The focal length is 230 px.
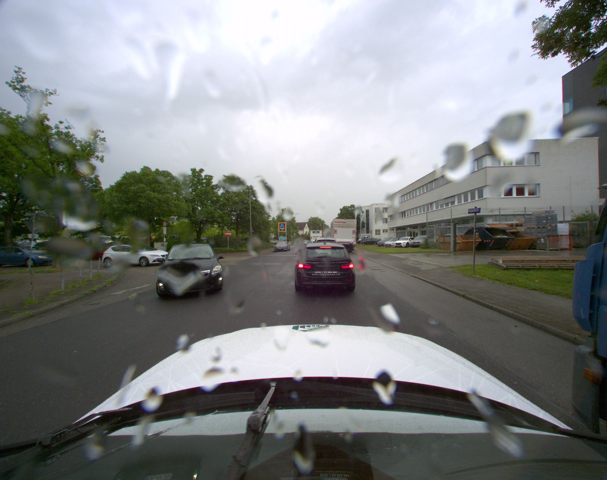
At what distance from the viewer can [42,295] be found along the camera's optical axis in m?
6.42

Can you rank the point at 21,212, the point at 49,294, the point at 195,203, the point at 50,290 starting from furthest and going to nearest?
1. the point at 21,212
2. the point at 195,203
3. the point at 50,290
4. the point at 49,294

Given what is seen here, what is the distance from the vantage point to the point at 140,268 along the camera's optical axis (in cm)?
1404

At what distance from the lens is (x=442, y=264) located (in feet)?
40.4

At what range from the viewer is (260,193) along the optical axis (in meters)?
33.1

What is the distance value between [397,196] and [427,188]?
1405 centimetres

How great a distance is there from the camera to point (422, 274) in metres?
9.86

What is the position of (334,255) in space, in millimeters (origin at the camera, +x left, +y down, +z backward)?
(-819, 507, -6799)

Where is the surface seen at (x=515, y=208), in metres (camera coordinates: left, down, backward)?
(-24.39, -3.45, -26.65)

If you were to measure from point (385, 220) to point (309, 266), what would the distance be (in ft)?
247

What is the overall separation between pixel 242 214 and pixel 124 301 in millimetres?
24955

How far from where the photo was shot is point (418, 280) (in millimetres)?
8698

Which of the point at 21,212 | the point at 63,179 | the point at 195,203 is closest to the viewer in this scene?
the point at 63,179

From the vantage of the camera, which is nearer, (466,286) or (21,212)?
(466,286)

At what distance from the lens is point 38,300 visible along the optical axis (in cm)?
597

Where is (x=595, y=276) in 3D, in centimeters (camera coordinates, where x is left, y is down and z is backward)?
(-192, 25, -151)

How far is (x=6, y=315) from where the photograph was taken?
4.89 metres

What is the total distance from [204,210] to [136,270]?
13372mm

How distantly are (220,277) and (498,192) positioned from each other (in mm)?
39971

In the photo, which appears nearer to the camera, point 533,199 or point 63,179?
point 63,179

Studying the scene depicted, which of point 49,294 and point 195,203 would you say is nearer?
point 49,294

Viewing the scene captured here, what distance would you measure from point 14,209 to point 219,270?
31711 mm

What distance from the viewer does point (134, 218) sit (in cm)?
2363
